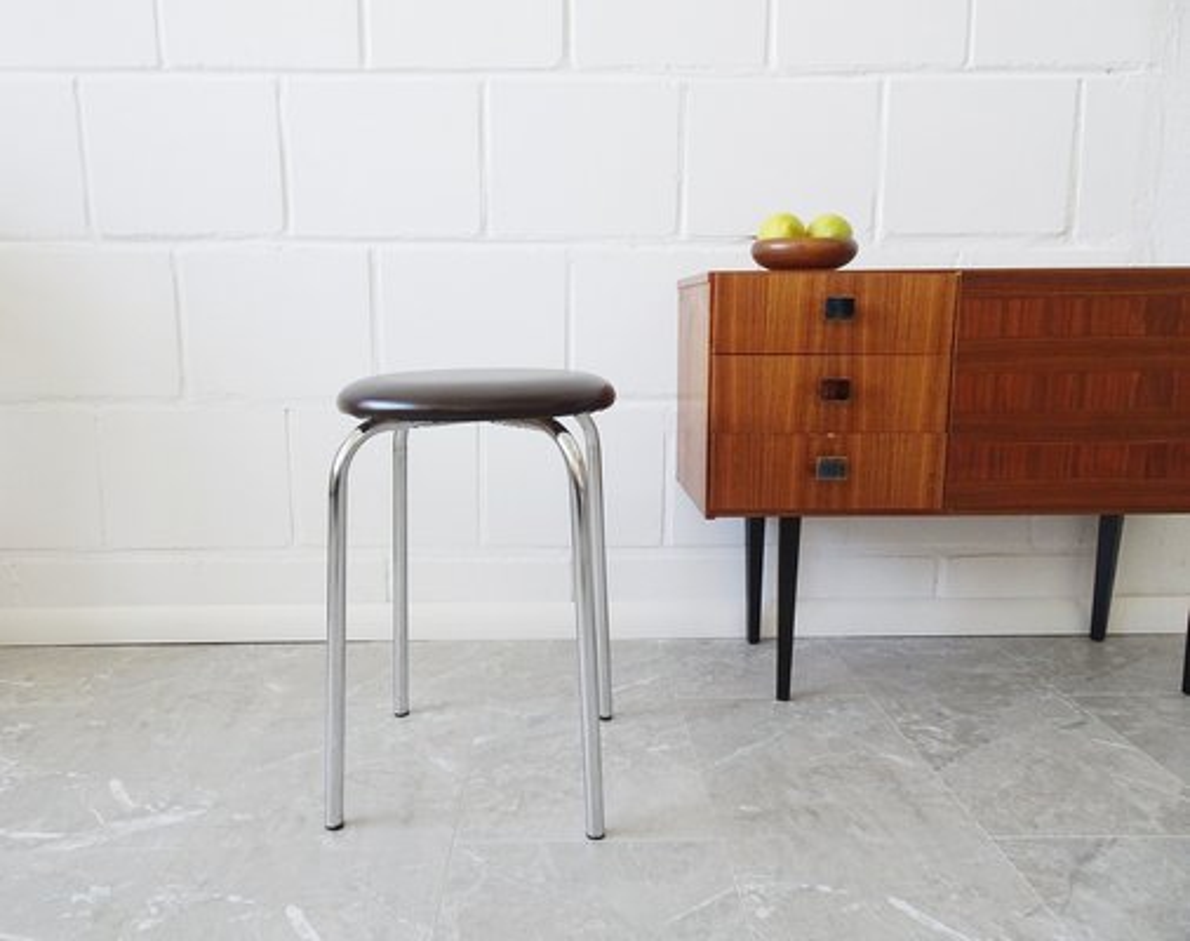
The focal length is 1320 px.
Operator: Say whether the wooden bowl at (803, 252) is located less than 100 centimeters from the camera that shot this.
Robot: No.
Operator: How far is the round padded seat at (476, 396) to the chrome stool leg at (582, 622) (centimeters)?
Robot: Roughly 30.6 centimeters in a straight line.
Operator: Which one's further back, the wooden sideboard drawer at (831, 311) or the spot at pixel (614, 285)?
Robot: The spot at pixel (614, 285).
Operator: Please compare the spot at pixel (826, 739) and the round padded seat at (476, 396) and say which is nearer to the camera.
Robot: The round padded seat at (476, 396) is closest.
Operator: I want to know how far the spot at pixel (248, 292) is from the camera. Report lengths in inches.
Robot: About 91.1 inches.
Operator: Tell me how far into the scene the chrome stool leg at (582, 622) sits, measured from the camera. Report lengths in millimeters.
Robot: About 1622 millimeters.
